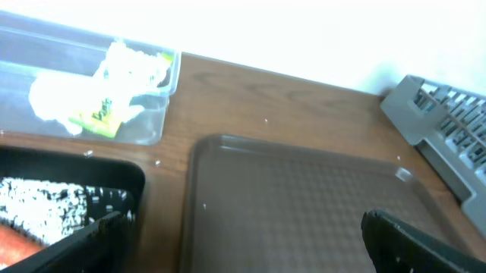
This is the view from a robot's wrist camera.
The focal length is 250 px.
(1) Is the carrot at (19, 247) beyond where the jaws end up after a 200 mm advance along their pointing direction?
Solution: No
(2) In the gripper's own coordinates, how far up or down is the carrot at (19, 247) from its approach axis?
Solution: The gripper should go 9.2 cm down.
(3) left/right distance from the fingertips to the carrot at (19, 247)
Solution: Something like 17.9 cm to the left.
